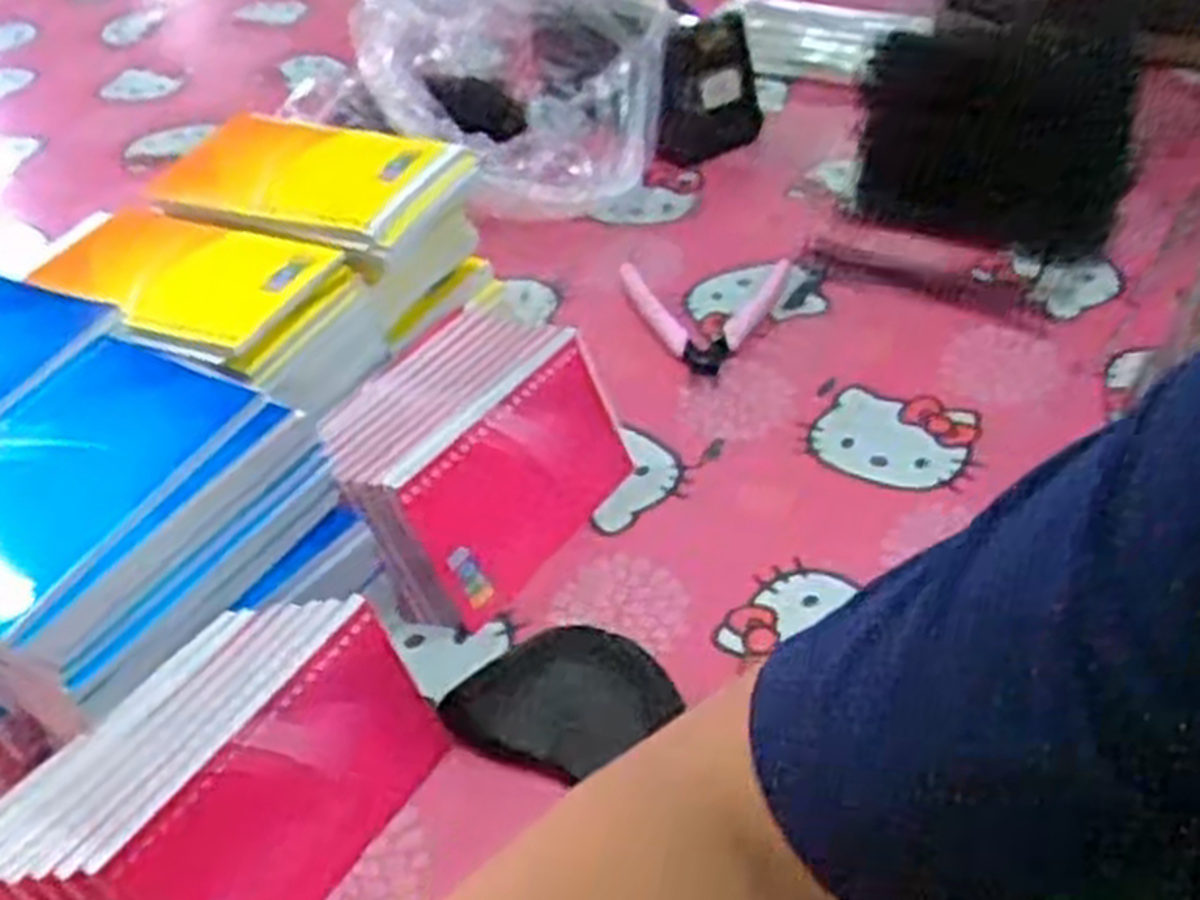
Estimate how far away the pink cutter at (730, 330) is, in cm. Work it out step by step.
Edges: (618, 270), (792, 265)
True size across the line of sight ≈ 10.2 cm
Apparent size = √((792 - 618)² + (270 - 265)²) = 174 px
Focal length ≈ 1210 px
Distance = focal length × true size / apparent size = 1210 × 10.2 / 174 = 70.9 cm
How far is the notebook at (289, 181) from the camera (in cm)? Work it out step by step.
Edges: (180, 157), (461, 198)
True size across the line of sight ≈ 13.7 cm
Apparent size = √((461 - 180)² + (198 - 157)²) = 284 px
Distance = focal length × true size / apparent size = 1210 × 13.7 / 284 = 58.4 cm
